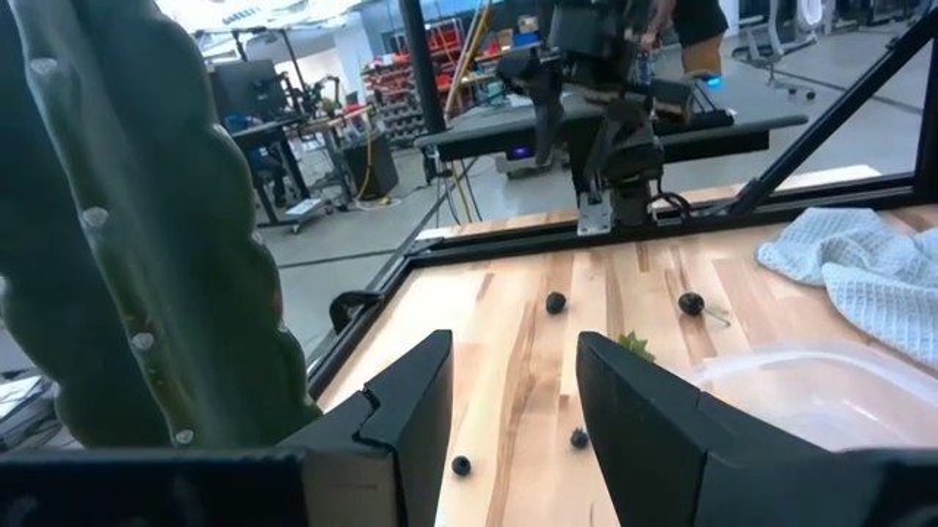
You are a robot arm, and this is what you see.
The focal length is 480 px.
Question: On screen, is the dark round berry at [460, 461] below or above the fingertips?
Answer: below

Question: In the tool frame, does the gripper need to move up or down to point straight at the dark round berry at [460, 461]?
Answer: down

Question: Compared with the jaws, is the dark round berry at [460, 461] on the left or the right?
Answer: left

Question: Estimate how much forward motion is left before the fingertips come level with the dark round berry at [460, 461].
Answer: roughly 313 mm

